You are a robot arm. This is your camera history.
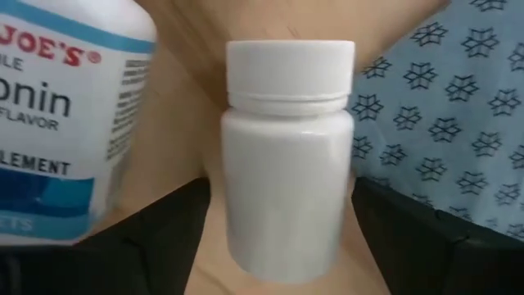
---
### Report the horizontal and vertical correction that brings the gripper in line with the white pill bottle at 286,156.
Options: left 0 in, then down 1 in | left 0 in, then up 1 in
left 0 in, then up 1 in

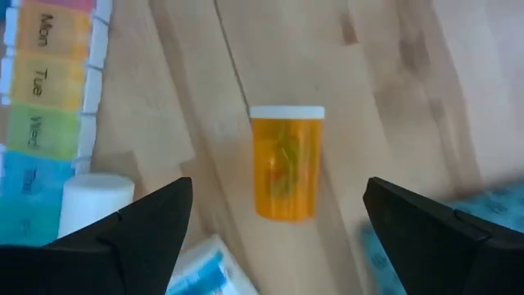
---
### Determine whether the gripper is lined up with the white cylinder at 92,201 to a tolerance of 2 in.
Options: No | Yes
No

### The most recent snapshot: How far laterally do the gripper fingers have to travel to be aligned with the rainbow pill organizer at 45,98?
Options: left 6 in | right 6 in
left 6 in

